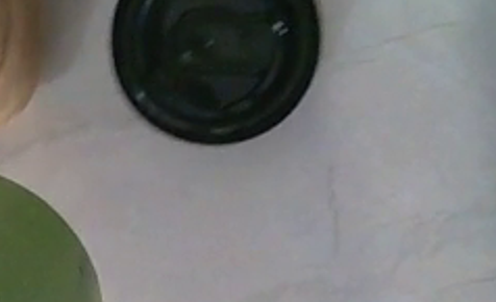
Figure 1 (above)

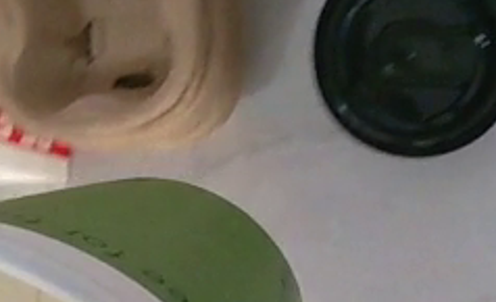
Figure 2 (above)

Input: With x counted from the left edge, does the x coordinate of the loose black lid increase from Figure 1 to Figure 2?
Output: yes
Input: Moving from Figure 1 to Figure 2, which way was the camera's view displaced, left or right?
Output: left
